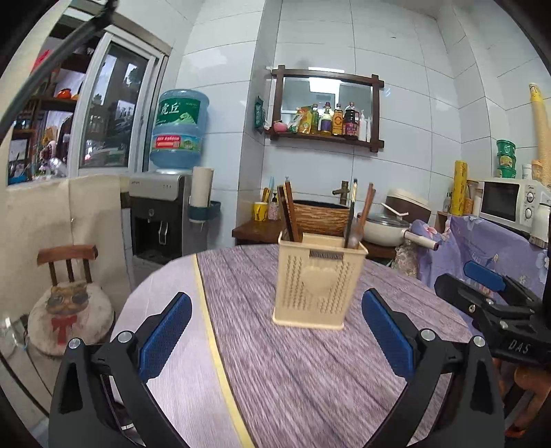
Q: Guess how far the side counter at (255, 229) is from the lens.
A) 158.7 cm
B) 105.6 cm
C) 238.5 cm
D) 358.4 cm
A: B) 105.6 cm
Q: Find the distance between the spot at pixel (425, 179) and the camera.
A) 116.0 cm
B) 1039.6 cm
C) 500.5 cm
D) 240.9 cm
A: A) 116.0 cm
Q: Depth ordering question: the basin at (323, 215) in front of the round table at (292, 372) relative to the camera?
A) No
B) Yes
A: A) No
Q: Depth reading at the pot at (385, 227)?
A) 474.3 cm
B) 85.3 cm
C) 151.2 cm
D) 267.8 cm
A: B) 85.3 cm
